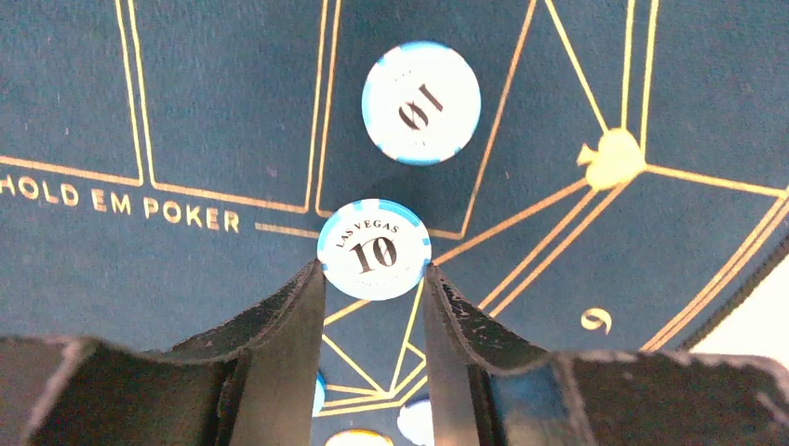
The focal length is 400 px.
The whitish poker chip @ column 420, row 95 appears at a camera distance of 0.134 meters.
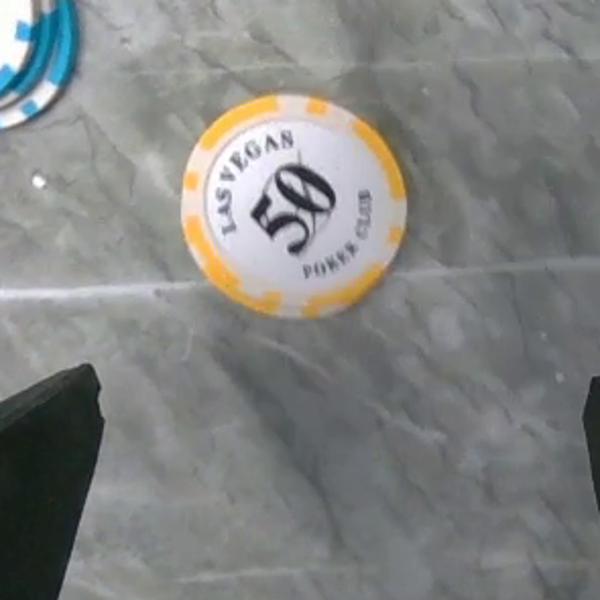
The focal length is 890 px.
The whitish poker chip @ column 293, row 180 appears at a camera distance of 0.154 meters.
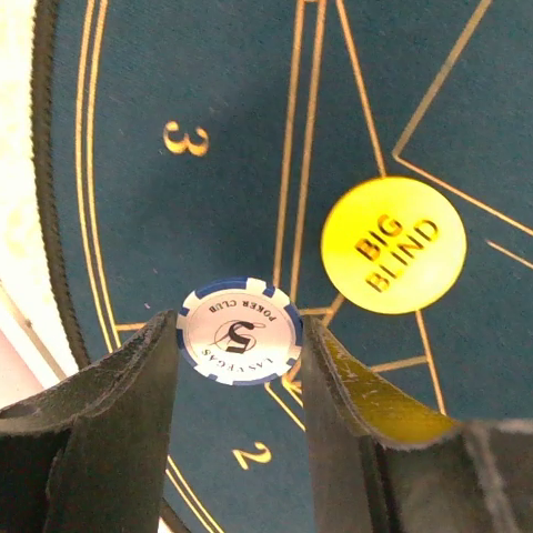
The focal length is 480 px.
The yellow BIG BLIND disc appears at a camera distance of 0.173 meters.
